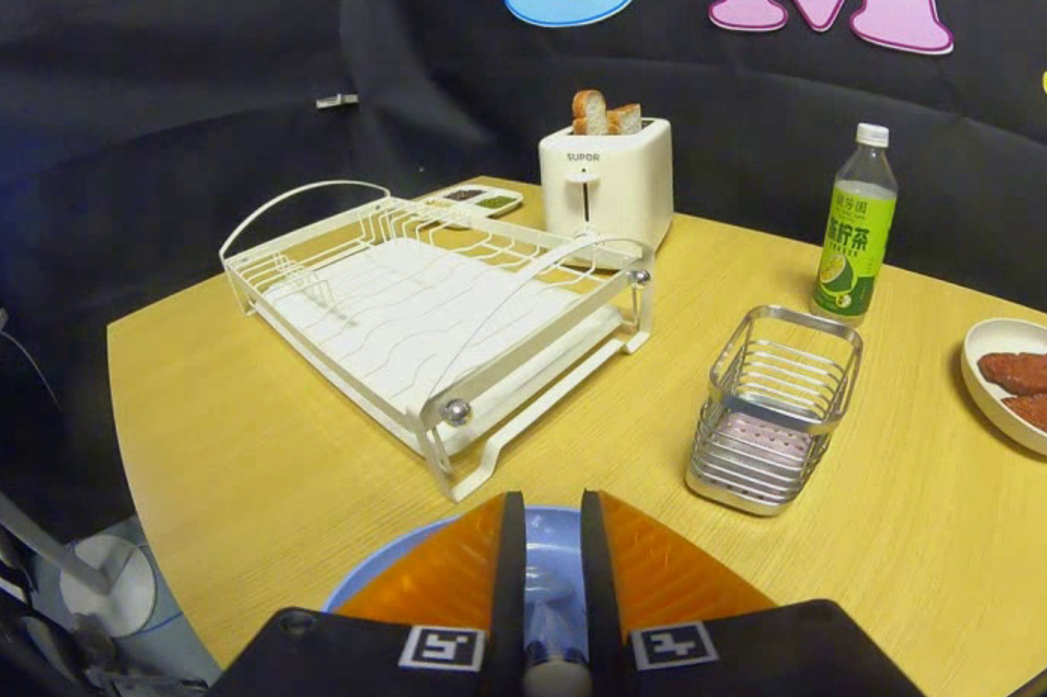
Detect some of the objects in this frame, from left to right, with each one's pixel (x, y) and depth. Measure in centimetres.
- white dish rack: [455, 330], 42.9 cm
- bread slice: [589, 110], 52.2 cm
- white toaster: [612, 185], 47.5 cm
- metal wire basket: [782, 383], 35.2 cm
- green bottle: [863, 190], 35.1 cm

